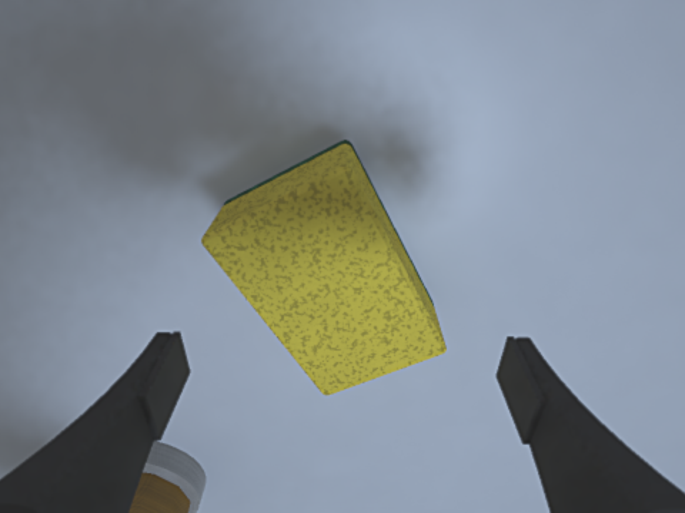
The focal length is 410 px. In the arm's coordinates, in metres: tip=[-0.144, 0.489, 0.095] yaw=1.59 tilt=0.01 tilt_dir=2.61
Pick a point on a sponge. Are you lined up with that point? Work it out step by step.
Sponge: at (327, 271)
Going straight down, the gripper lands at: (345, 265)
Offset right in the picture: about -0.007 m
Offset up in the picture: about -0.003 m
Picture right, in the arm's axes = (cos(yaw), sin(yaw)) = (cos(1.59), sin(1.59)) = (-0.019, 1.000)
Picture up, in the arm's axes = (-sin(yaw), cos(yaw)) = (-1.000, -0.019)
Move = offset right * picture right + offset up * picture up = -0.007 * (-0.019, 1.000) + (-0.003) * (-1.000, -0.019) = (0.003, -0.007) m
Goal = tip + move = (-0.144, 0.489) + (0.003, -0.007) = (-0.141, 0.482) m
Distance to move = sqrt(0.003^2 + (-0.007)^2) = 0.008 m
Lined up (within 0.02 m)? 0.008 < 0.02, so yes
